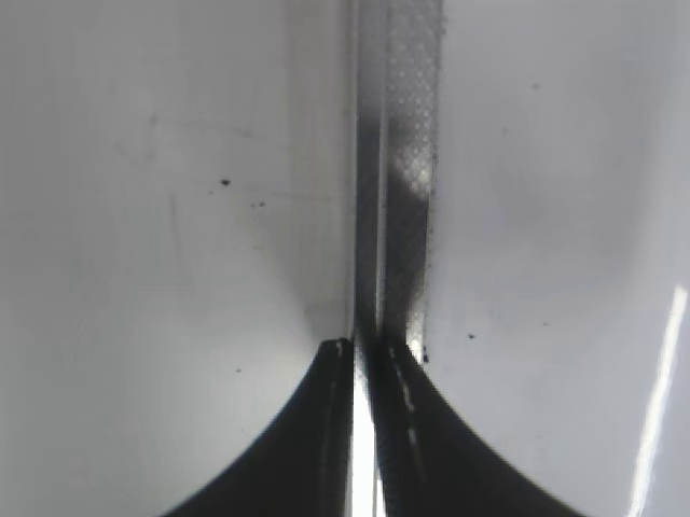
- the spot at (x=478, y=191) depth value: 4.3 inches
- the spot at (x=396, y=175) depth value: 4.2 inches
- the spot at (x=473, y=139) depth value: 4.2 inches
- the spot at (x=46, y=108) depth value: 4.0 inches
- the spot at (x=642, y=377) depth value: 5.0 inches
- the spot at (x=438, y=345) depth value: 4.8 inches
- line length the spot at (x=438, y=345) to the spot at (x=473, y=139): 1.8 inches
